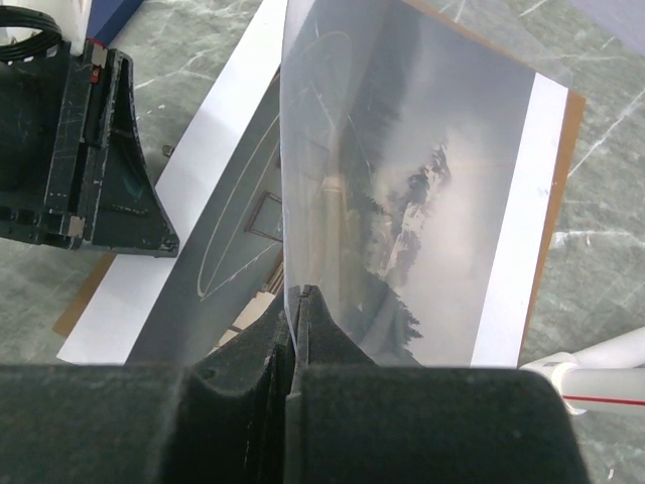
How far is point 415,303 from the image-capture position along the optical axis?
1.084ft

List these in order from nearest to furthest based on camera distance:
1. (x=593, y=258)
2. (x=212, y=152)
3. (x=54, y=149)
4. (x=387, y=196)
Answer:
(x=54, y=149) < (x=212, y=152) < (x=387, y=196) < (x=593, y=258)

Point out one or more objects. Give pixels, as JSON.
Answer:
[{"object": "clear cover sheet", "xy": [367, 151]}]

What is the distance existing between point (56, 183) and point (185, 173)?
13.1cm

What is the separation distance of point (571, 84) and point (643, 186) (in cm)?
12.3

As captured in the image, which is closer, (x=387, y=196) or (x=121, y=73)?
(x=121, y=73)

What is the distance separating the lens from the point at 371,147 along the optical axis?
358 mm

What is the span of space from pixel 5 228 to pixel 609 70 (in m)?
0.555

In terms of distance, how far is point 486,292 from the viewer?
0.348 meters

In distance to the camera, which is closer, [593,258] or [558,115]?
[593,258]

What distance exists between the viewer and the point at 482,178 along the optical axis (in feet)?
1.241

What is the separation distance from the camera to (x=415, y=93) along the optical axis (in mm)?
389

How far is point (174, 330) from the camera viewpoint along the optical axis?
0.932 ft

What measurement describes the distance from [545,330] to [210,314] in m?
0.264

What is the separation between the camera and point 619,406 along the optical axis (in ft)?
0.793

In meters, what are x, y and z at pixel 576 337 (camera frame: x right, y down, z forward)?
(0.208, 0.078, 0.358)

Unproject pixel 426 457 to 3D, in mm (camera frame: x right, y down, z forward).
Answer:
(7, 15, 30)

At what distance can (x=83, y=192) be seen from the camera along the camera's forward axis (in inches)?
7.89
